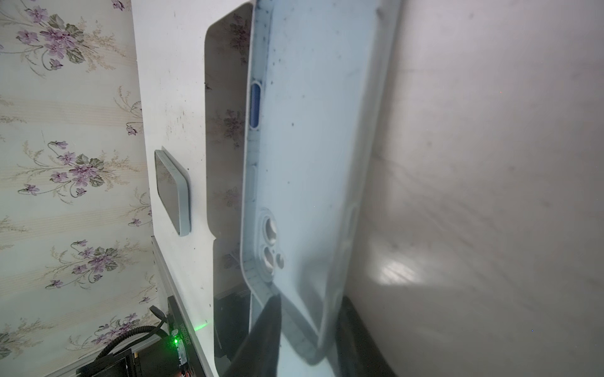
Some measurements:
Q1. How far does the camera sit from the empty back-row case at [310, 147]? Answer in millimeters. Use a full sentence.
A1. Looking through the camera, the empty back-row case at [310, 147] is about 89 mm away.

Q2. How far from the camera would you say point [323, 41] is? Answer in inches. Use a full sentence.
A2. The distance from the camera to point [323, 41] is 3.1 in.

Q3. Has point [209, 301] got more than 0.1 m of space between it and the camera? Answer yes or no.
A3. yes

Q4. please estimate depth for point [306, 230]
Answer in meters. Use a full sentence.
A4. The camera is separated from point [306, 230] by 0.097 m.

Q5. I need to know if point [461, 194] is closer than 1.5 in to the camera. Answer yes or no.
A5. no

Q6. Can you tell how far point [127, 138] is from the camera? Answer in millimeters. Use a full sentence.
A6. From where the picture was taken, point [127, 138] is about 486 mm away.

